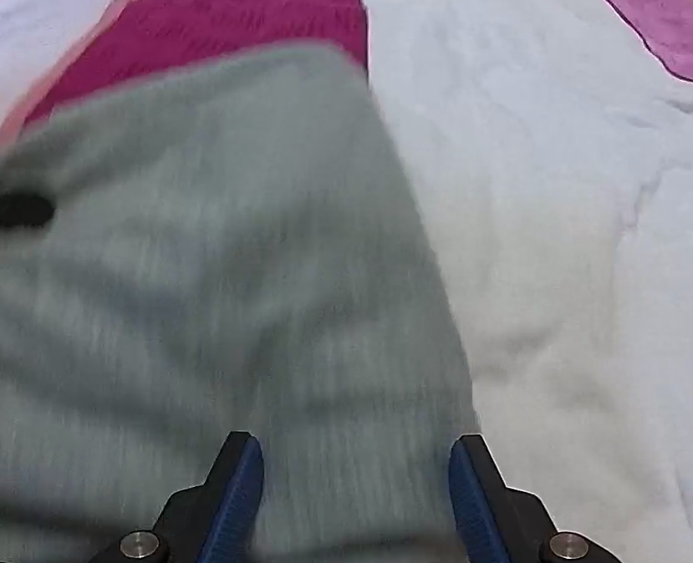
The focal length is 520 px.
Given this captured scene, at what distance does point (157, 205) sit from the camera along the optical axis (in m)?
0.158

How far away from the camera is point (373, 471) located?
0.396 feet

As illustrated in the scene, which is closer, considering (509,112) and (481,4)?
(509,112)

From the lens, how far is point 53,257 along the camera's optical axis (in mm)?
148

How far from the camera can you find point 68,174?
0.166 m

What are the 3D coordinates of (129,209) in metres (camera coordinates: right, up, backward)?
(-0.071, 0.025, -0.159)

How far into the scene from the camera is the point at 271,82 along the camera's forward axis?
191 millimetres

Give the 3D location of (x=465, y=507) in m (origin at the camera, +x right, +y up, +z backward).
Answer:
(0.024, -0.046, -0.097)

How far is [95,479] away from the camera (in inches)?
4.48

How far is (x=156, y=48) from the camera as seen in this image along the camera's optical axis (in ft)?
0.914

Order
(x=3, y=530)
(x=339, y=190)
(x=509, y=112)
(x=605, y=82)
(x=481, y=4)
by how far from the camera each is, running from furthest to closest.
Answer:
(x=481, y=4) → (x=605, y=82) → (x=509, y=112) → (x=339, y=190) → (x=3, y=530)

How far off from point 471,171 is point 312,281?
4.36 inches

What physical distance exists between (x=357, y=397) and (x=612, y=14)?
527 mm

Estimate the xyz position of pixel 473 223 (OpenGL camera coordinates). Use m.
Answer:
(0.050, 0.023, -0.199)

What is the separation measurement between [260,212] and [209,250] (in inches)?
0.76

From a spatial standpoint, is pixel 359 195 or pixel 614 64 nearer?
pixel 359 195

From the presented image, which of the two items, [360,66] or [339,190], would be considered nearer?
[339,190]

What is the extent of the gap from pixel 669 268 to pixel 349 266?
0.148 metres

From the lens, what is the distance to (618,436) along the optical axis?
0.475 feet

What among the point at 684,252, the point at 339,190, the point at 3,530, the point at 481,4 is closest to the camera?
the point at 3,530

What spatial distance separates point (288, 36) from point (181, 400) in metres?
0.250

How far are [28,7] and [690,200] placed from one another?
0.515 meters

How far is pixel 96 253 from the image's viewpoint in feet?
0.488
